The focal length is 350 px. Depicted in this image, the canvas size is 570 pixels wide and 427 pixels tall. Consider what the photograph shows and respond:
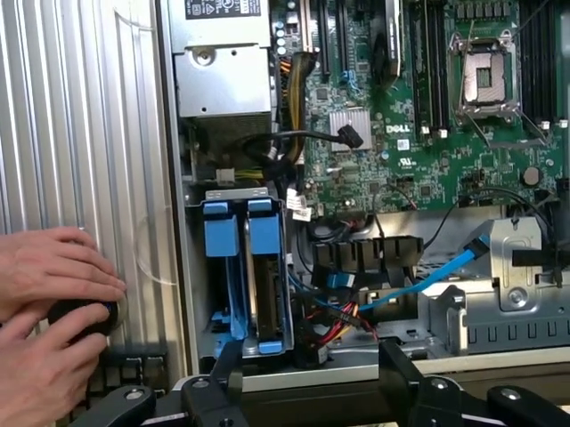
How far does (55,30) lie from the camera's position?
39.5 cm

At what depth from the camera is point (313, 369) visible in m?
0.259

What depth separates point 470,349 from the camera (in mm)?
320

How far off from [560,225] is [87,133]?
563 mm

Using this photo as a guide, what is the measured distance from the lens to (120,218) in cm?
40.9

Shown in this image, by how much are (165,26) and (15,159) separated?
295 mm

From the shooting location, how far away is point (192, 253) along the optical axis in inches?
9.99

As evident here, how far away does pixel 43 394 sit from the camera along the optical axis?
30.6cm

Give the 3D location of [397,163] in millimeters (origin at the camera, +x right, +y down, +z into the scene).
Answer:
(127, -61, 394)

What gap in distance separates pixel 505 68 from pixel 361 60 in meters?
0.165

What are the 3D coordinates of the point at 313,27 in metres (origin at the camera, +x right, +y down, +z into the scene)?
(0.031, -0.207, 0.377)

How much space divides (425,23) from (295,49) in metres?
0.142

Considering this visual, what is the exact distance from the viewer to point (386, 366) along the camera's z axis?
0.397ft

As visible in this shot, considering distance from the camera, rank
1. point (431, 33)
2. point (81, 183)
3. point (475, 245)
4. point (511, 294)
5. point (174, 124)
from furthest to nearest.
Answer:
point (81, 183), point (431, 33), point (511, 294), point (475, 245), point (174, 124)

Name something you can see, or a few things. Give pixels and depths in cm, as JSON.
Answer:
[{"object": "case", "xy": [180, 178], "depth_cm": 23.5}, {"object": "disk", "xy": [265, 298], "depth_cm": 26.1}]

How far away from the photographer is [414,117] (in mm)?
391

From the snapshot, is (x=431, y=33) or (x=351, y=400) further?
(x=431, y=33)

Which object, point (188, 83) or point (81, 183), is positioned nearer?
point (188, 83)
